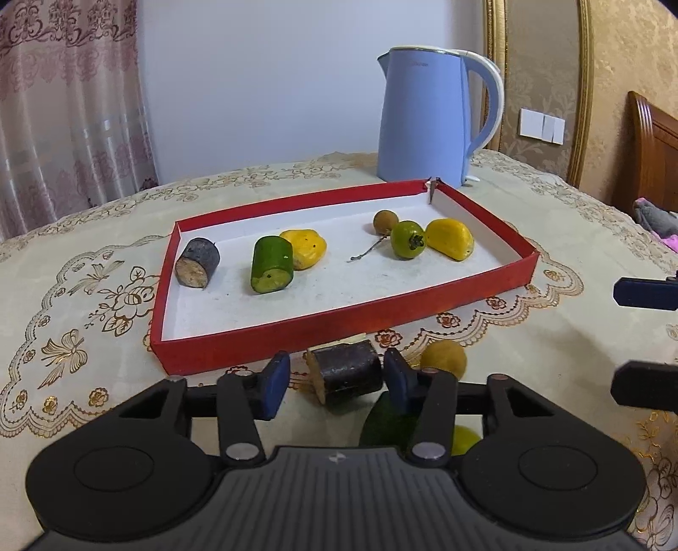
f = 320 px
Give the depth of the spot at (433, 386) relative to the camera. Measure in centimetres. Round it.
That's 9 centimetres.
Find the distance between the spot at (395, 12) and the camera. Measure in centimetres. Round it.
About 72 centimetres from the camera.
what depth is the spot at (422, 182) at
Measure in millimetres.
The spot at (422, 182) sits about 381 millimetres away.
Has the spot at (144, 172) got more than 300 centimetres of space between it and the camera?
no
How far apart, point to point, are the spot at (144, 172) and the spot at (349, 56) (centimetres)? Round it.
Around 93 centimetres, point to point.
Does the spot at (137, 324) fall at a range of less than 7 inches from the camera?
no
